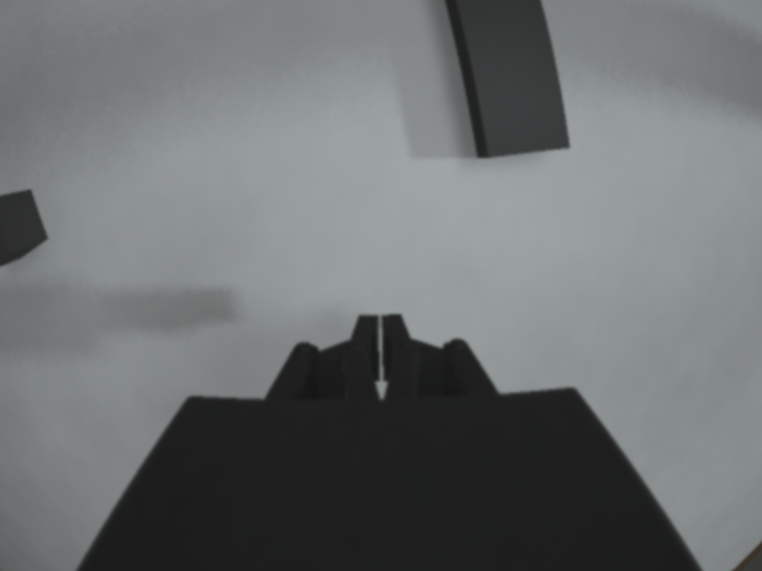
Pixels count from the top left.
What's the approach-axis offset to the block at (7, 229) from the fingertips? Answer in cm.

2.1 centimeters.

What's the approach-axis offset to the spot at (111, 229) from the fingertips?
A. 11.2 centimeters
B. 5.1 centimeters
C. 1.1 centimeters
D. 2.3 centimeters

B

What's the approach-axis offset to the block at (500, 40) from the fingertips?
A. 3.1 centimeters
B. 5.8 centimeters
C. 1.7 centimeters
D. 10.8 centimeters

A

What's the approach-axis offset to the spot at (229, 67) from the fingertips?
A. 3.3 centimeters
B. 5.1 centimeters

B

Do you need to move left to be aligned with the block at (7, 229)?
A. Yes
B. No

A

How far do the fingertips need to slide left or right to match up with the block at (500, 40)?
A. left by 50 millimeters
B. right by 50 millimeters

B

